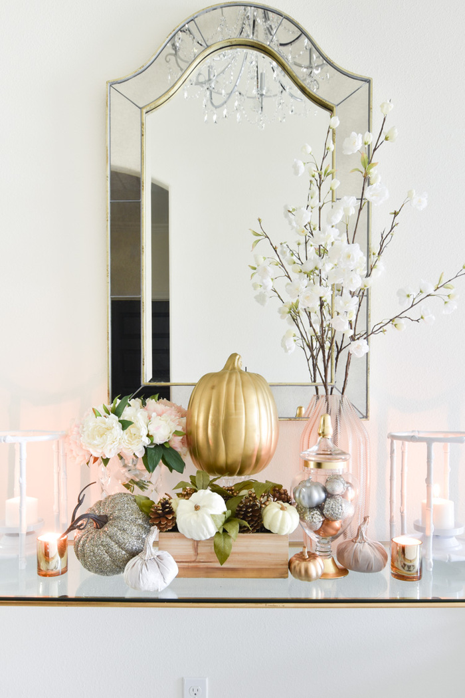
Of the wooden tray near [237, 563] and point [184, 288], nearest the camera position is the wooden tray near [237, 563].
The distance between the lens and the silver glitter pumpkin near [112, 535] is 1.75 metres.
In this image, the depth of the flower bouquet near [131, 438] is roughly 1.87 metres.
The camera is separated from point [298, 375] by 2.10 metres.
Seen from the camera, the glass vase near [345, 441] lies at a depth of 1.88 metres.
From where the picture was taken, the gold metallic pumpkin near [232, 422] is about 1.84 metres away.
